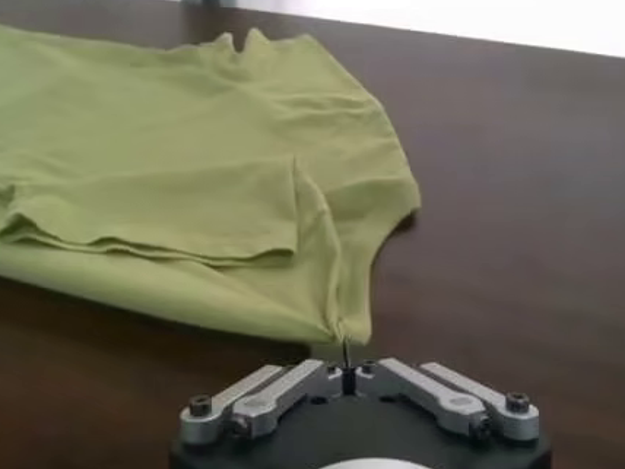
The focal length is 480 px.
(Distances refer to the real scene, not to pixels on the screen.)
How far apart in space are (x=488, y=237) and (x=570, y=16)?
563 millimetres

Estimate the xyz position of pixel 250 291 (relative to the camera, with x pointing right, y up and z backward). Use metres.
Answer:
(-0.037, -0.034, -0.285)

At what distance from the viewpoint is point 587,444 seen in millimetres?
231

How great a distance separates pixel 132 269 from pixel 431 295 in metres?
0.181

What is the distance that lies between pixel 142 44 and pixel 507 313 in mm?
489

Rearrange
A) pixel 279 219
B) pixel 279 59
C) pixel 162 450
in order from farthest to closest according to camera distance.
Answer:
pixel 279 59
pixel 279 219
pixel 162 450

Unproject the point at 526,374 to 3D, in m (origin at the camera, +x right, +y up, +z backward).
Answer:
(0.116, -0.076, -0.258)

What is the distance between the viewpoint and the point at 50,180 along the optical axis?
0.340 metres

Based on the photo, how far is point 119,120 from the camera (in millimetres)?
425

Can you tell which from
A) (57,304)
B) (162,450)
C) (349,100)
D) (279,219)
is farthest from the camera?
(349,100)

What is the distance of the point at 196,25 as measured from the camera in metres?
0.598

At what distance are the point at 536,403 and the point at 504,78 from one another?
38.2 cm

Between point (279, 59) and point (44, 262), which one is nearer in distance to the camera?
point (44, 262)

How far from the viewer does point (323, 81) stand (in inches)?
19.24

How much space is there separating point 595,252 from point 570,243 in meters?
0.017

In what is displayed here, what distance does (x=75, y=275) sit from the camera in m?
0.282

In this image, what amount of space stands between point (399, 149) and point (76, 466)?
307 mm

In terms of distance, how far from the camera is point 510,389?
9.92 inches

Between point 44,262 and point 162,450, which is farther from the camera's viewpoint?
point 44,262

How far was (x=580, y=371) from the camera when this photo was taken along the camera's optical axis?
0.260 m

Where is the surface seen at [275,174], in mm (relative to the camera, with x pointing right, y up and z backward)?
(-27, 43, -350)

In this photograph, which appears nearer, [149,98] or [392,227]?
[392,227]

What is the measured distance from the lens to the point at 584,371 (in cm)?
26.0
